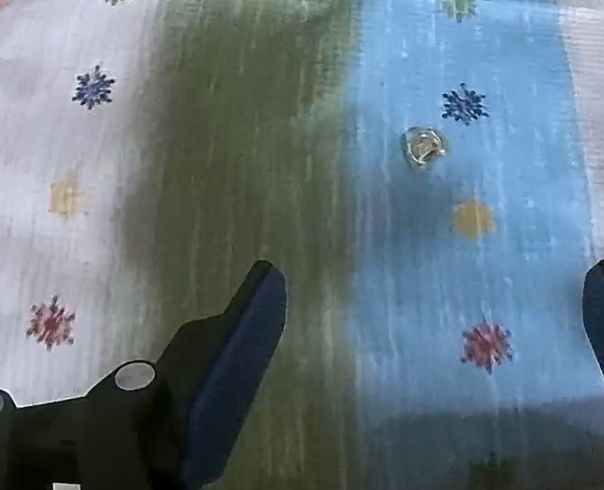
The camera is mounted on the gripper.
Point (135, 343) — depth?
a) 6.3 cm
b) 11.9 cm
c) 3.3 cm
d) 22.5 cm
d
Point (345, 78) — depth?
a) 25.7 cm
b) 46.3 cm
a
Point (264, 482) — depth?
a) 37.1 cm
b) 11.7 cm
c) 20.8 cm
c
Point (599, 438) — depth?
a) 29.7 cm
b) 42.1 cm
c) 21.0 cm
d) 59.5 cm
c
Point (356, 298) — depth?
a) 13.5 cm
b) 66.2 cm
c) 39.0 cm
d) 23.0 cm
d
